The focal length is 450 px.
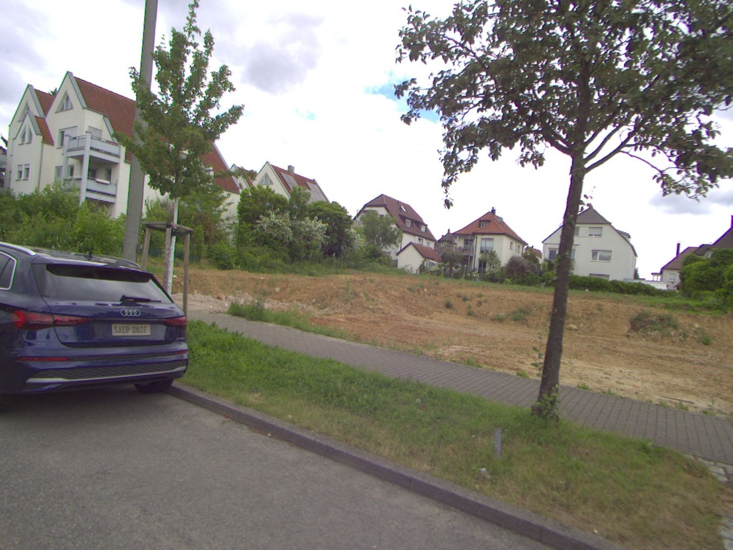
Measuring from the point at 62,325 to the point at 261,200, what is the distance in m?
34.8

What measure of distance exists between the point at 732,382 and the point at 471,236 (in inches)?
2049

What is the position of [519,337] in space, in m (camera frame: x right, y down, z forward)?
(5.34, 2.08, 15.45)

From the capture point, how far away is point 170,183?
25.5 feet

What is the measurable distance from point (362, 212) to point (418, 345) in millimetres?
61792

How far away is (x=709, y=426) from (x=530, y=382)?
2.39 metres

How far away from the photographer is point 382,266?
4646 centimetres

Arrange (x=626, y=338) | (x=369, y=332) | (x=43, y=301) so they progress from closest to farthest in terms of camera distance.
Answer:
(x=43, y=301) < (x=369, y=332) < (x=626, y=338)

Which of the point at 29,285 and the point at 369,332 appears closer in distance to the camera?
the point at 29,285

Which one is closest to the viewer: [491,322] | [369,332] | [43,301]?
[43,301]

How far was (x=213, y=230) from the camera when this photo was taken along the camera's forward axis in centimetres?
3176

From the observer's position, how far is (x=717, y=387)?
885 cm

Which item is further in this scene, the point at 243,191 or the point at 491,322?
the point at 243,191

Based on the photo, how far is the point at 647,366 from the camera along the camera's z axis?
11181 millimetres

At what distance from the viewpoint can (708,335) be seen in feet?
60.1

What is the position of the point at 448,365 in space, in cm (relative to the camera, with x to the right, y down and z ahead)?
(147, 155, 793)

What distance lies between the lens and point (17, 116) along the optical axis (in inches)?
1576

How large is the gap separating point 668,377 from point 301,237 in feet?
110

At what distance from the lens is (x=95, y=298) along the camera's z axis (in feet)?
13.5

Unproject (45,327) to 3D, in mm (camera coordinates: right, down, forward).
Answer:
(-2594, 416, 3765)

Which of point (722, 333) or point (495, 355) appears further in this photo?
point (722, 333)

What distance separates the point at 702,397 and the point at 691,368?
17.1ft

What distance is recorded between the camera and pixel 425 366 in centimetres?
760
